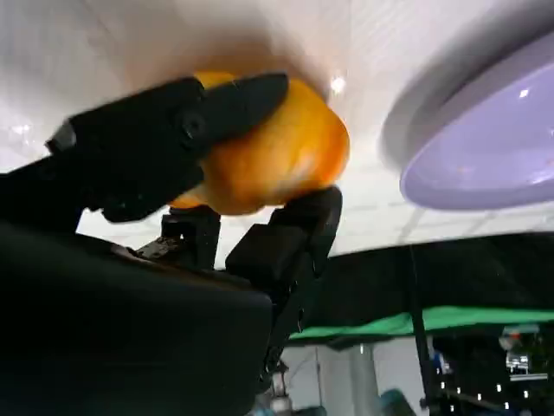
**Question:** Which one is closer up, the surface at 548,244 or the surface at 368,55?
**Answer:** the surface at 368,55

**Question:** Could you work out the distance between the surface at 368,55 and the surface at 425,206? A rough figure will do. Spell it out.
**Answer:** fourteen centimetres

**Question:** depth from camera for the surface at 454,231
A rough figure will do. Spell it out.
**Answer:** forty centimetres

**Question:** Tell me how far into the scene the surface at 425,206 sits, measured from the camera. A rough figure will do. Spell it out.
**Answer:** twenty-five centimetres

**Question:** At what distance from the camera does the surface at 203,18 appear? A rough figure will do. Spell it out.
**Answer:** twelve centimetres

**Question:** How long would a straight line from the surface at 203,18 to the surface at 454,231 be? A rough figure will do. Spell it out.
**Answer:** thirty-eight centimetres

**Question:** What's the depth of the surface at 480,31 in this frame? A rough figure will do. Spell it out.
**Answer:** fourteen centimetres

